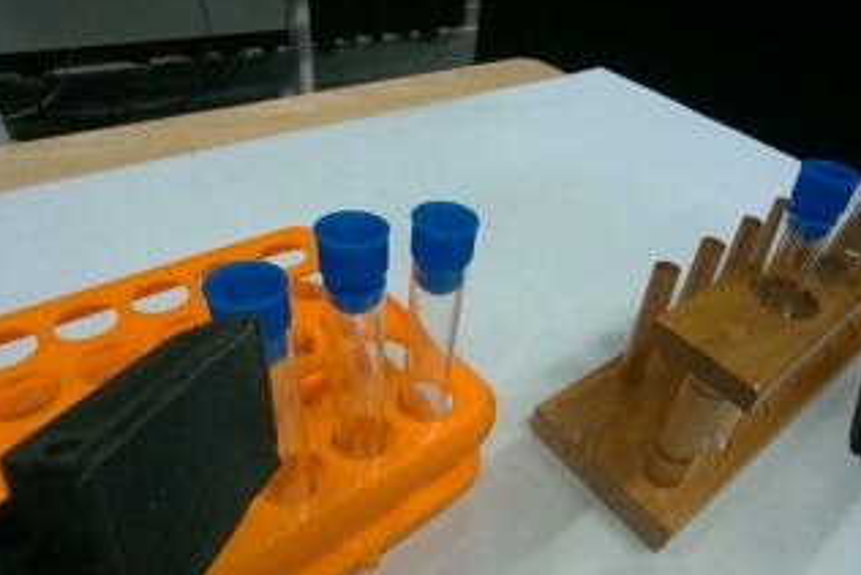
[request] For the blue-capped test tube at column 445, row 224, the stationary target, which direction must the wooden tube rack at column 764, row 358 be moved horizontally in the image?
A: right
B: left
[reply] B
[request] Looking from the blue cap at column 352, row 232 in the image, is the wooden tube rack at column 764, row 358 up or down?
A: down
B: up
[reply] A
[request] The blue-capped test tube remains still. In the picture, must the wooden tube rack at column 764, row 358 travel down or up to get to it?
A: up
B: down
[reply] A
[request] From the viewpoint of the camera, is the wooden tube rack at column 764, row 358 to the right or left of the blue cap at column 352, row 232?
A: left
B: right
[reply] B
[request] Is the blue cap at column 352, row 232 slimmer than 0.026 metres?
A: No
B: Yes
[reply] B
